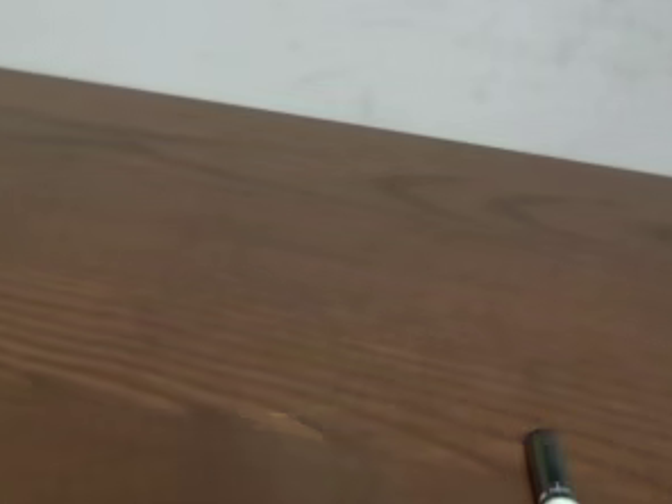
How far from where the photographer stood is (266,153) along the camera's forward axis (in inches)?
22.56

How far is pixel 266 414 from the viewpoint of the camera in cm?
33.8

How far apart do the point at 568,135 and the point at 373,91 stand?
0.543 feet

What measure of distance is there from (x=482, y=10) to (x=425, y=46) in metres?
0.052

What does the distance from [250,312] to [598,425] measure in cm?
18.4

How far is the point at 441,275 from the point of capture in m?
0.450

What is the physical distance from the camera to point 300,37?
0.608 metres

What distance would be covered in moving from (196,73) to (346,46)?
13.6 centimetres

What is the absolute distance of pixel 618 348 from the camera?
0.407 m

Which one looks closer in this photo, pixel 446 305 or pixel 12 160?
pixel 446 305

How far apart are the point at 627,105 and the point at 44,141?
17.92 inches

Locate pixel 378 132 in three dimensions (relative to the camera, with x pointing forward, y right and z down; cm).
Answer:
(62.5, 3.5, -10.1)

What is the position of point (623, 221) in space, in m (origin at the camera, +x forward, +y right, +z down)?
(0.537, 0.208, -0.022)

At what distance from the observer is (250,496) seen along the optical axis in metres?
0.297

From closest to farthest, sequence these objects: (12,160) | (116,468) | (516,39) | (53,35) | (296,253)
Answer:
(116,468) < (296,253) < (12,160) < (516,39) < (53,35)

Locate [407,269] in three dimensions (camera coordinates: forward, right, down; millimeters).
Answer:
(454, 43, 10)

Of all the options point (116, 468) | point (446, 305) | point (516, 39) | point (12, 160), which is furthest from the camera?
point (516, 39)

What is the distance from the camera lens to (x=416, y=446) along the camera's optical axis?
33.0cm

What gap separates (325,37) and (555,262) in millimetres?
268

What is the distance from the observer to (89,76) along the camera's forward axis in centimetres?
66.2

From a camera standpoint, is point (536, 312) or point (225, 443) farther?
point (536, 312)

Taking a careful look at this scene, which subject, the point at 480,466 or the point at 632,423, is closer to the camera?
the point at 480,466

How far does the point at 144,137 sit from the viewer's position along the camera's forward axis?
0.575 metres
